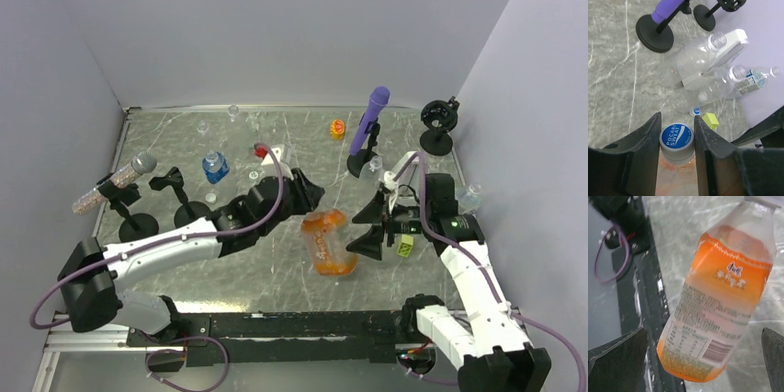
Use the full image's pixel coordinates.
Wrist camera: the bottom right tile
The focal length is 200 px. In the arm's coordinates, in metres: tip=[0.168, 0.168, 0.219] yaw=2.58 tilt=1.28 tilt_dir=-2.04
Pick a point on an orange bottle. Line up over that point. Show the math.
Orange bottle: pixel (719, 304)
Where the gripper would land: (705, 334)
Offset right in the picture ≈ 0.014 m
Offset up in the picture ≈ 0.018 m
Picture right, in the arm's axes = (cos(yaw), sin(yaw)) = (cos(2.58), sin(2.58)) = (-0.846, 0.533)
Picture up, in the arm's axes = (-sin(yaw), cos(yaw)) = (-0.533, -0.846)
Move = offset right * picture right + offset up * picture up = 0.014 * (-0.846, 0.533) + 0.018 * (-0.533, -0.846) = (-0.021, -0.008) m
Goal = tip + move = (0.168, 0.168) + (-0.021, -0.008) = (0.147, 0.160) m
Distance to move = sqrt((-0.021)^2 + (-0.008)^2) = 0.022 m
Lined up before the move (within 0.02 m)? 0.022 >= 0.02, so no
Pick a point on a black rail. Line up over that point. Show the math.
Black rail: pixel (646, 273)
Where the gripper would land: (705, 334)
Offset right in the picture ≈ -0.223 m
Offset up in the picture ≈ 0.218 m
Picture right, in the arm's axes = (cos(yaw), sin(yaw)) = (cos(2.58), sin(2.58)) = (-0.846, 0.533)
Picture up, in the arm's axes = (-sin(yaw), cos(yaw)) = (-0.533, -0.846)
Move = offset right * picture right + offset up * picture up = -0.223 * (-0.846, 0.533) + 0.218 * (-0.533, -0.846) = (0.072, -0.303) m
Goal = tip + move = (0.168, 0.168) + (0.072, -0.303) = (0.240, -0.135) m
Distance to move = sqrt(0.072^2 + (-0.303)^2) = 0.311 m
Lined up before the move (within 0.02 m)? 0.311 >= 0.02, so no
